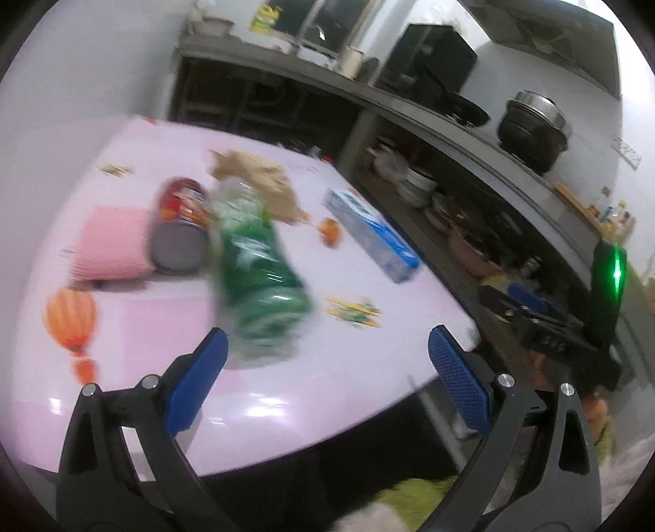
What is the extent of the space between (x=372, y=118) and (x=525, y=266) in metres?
0.98

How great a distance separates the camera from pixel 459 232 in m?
0.78

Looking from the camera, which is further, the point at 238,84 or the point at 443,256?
the point at 238,84

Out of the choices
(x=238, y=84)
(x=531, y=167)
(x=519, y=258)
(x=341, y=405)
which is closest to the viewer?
(x=341, y=405)

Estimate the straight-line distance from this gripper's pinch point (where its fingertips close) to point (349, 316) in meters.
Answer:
0.14

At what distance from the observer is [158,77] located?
61.4 centimetres

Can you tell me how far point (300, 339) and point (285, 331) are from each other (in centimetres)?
4.1

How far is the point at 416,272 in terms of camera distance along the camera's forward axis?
16.10 inches

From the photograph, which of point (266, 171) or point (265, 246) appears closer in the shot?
point (265, 246)

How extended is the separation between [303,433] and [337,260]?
0.23 m

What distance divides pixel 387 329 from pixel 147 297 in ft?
0.83

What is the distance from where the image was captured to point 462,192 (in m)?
1.19

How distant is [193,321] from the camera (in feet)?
0.61

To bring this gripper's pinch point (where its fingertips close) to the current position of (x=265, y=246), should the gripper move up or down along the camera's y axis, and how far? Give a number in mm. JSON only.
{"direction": "up", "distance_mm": 46}

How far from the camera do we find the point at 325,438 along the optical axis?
6.19 inches

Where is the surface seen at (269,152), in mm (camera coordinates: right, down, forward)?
(-146, -265, 563)

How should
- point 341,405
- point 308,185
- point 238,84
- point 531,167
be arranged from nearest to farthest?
point 341,405 → point 308,185 → point 531,167 → point 238,84

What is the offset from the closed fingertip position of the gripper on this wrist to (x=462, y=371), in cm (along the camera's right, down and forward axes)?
(4.9, 0.6, -5.4)

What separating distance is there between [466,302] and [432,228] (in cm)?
35.7

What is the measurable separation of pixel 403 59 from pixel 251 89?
0.98 m

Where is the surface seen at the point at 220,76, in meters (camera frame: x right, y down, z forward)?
(-0.666, -1.120, 1.123)

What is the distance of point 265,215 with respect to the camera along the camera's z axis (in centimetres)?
23.9

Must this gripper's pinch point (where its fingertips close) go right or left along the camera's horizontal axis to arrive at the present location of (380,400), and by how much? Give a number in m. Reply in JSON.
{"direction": "right", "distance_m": 0.046}

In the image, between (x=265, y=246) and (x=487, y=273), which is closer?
(x=265, y=246)

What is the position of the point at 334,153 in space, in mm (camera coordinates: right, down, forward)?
(26, -662, 1466)

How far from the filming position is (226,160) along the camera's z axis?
11.06 inches

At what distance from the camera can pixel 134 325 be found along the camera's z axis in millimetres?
153
